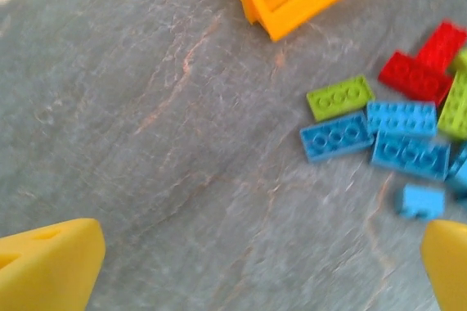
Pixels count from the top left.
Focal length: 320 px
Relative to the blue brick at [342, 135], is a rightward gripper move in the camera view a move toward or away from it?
toward

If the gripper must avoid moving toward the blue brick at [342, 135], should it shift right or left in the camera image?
left

